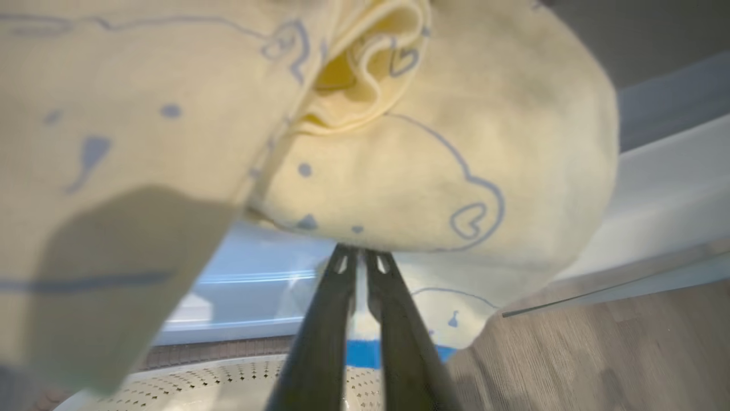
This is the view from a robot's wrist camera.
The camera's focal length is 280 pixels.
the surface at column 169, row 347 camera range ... 19 centimetres
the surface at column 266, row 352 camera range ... 21 centimetres
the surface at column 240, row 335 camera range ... 20 centimetres
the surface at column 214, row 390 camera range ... 28 centimetres
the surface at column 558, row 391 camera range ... 44 centimetres
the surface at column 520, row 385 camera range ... 42 centimetres
